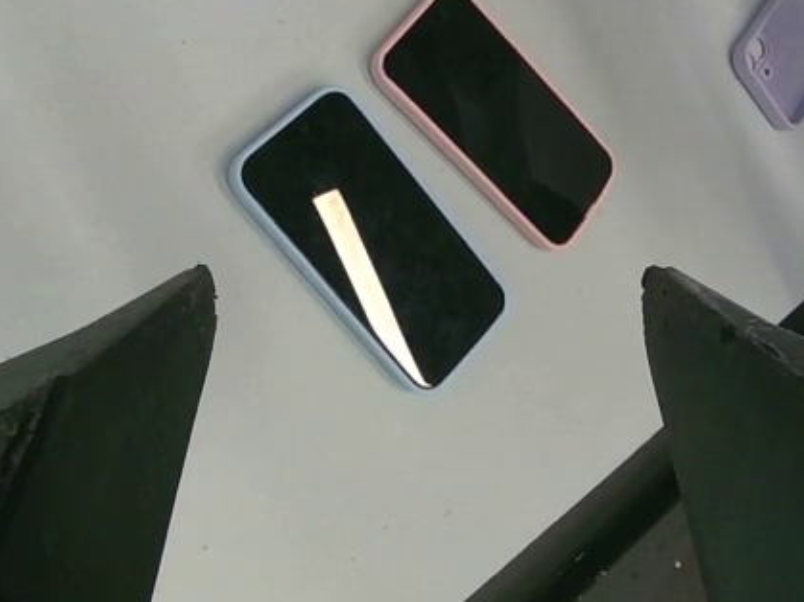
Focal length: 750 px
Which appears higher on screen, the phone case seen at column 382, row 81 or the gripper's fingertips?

the phone case seen at column 382, row 81

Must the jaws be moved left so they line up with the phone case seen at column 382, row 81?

yes

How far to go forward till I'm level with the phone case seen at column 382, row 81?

roughly 20.6 centimeters

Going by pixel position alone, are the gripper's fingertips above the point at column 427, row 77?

no

